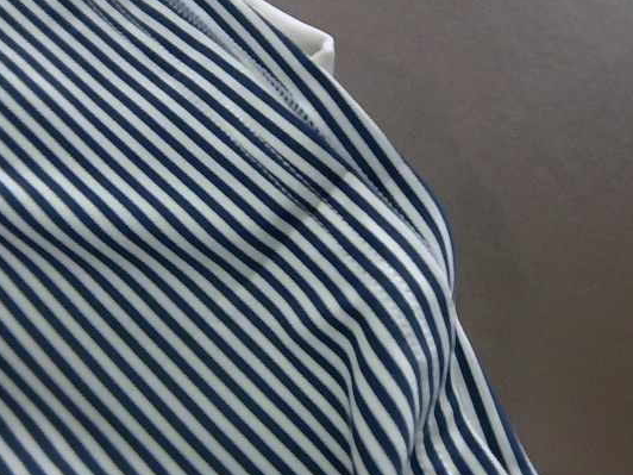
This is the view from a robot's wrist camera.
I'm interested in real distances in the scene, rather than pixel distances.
The distance separating point [367, 449] and point [63, 83] is roughly 148 mm.
Measured from the camera, point [367, 449] is 147 mm away.
Between point [533, 124] and point [352, 368], the object deeper in the scene is point [533, 124].
Of point [620, 158] and point [224, 216], the shallower in depth is point [224, 216].
Point [63, 83] appears at a camera distance of 182 mm.
The estimated depth of point [85, 57] from the camera is 186 mm.
